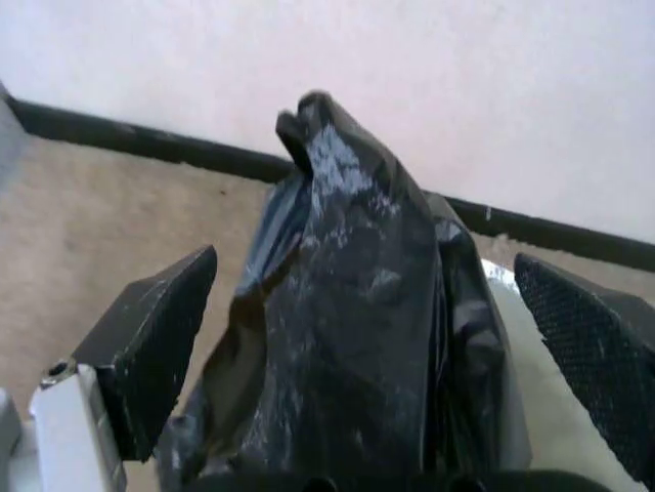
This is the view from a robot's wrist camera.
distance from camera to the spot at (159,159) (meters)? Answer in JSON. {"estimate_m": 0.569}
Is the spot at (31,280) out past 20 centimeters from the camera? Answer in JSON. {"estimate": true}
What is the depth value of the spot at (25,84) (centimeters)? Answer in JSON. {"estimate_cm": 49.8}
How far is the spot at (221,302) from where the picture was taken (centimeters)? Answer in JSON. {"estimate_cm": 49.9}
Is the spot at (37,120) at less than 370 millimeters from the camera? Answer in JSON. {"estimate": false}
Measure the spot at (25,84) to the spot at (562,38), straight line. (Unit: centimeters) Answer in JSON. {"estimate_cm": 72.5}
